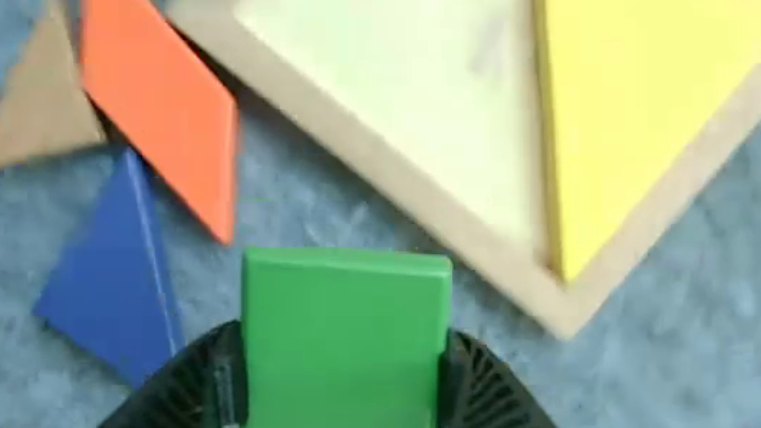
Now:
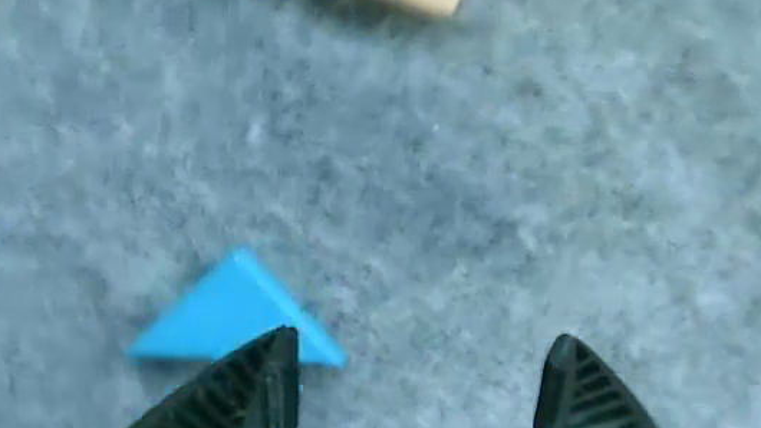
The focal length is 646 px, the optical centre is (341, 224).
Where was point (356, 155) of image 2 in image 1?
hidden
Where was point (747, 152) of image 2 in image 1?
out of view
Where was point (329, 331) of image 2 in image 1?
out of view
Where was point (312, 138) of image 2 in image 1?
hidden
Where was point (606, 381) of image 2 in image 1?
on the gripper
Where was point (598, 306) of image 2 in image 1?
out of view
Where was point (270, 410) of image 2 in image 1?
on the gripper
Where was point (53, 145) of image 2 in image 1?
hidden
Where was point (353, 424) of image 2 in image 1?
out of view
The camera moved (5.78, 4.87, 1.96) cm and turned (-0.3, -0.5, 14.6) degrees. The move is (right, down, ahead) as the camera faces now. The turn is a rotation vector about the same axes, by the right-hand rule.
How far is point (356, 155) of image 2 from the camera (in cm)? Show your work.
Same point in image 1: hidden, so can't triangulate
Estimated depth ≈ 13.9 cm
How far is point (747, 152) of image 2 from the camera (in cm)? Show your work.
Same point in image 1: out of view, so can't triangulate
Estimated depth ≈ 13.7 cm
